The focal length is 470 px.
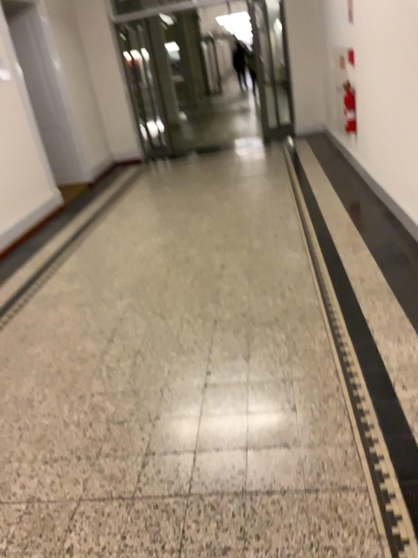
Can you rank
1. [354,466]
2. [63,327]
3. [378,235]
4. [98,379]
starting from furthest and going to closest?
[378,235], [63,327], [98,379], [354,466]

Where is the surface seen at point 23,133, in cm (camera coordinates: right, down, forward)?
(-196, -149, 498)

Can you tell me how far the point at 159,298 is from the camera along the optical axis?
3045mm

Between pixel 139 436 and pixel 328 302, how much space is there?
4.24 ft

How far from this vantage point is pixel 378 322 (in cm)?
229

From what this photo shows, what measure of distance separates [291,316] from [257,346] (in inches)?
13.7

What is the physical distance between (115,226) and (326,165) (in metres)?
2.31

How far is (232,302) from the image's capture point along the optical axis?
2.83 m

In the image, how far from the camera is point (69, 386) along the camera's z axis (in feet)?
7.62

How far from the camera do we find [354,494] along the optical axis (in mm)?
1538

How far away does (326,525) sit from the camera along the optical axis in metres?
1.46

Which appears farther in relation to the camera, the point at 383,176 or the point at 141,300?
the point at 383,176

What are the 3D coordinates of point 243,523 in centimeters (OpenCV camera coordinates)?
(11, 79, 148)

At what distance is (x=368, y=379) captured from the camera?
2.01 meters

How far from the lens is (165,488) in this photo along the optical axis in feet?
5.35

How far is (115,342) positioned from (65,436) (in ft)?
2.30

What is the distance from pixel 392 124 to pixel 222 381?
2.43 m

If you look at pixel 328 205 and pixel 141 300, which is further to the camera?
pixel 328 205

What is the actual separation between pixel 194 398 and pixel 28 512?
757 millimetres

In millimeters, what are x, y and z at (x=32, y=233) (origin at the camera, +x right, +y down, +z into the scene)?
(-1868, -422, 4977)

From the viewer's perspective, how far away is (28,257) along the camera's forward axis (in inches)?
173

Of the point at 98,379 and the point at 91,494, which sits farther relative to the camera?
the point at 98,379

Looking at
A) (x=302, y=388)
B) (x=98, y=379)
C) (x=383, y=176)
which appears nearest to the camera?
(x=302, y=388)
